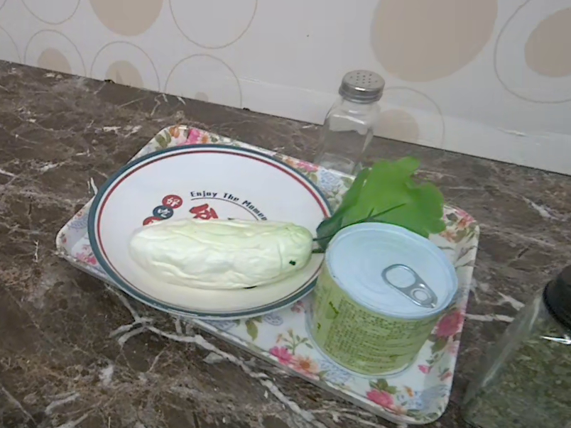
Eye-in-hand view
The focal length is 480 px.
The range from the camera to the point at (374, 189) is 0.345 m.
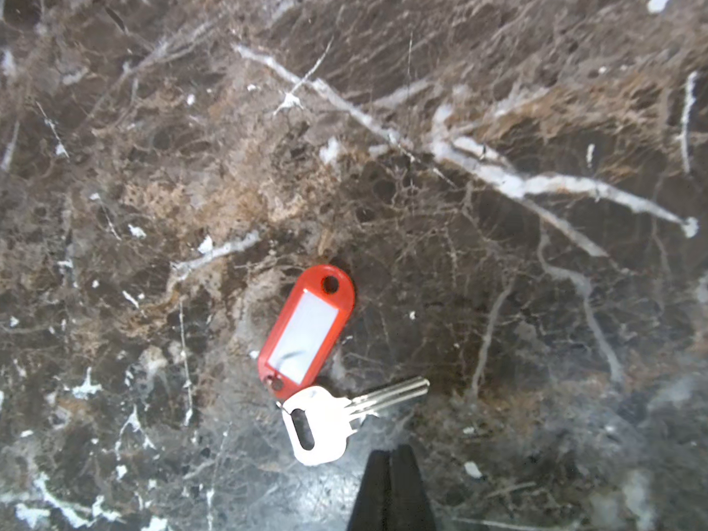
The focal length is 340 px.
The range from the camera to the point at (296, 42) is 0.135 m.
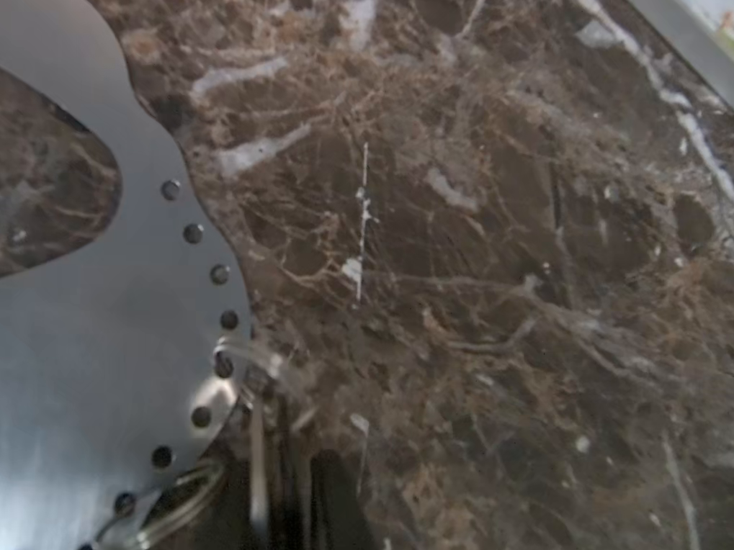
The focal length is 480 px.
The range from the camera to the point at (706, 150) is 0.162 m.
